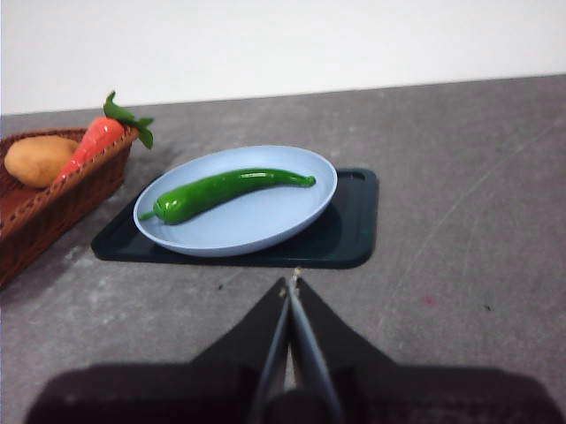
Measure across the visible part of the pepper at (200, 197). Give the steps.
Physical span ≈ 15.6 cm
Edges: (141, 214), (292, 172)
Span in the image = √((292 − 141)² + (214 − 172)²) = 157 px
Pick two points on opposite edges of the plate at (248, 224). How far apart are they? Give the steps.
Physical span ≈ 19.0 cm
Edges: (135, 222), (336, 181)
Span in the image = √((336 − 135)² + (222 − 181)²) = 205 px
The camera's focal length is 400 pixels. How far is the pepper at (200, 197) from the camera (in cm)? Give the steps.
Distance = focal length × physical span ÷ span in the image = 400 × 15.6 ÷ 157 = 39.7 cm
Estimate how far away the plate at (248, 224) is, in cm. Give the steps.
Distance = focal length × physical span ÷ span in the image = 400 × 19.0 ÷ 205 = 37.1 cm
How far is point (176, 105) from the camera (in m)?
0.790
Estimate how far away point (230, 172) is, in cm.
41.8
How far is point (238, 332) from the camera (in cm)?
9.2
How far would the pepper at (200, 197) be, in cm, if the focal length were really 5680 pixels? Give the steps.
Distance = focal length × physical span ÷ span in the image = 5680 × 15.6 ÷ 157 = 564.4 cm
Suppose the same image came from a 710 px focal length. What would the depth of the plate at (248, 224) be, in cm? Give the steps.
Distance = focal length × physical span ÷ span in the image = 710 × 19.0 ÷ 205 = 65.8 cm
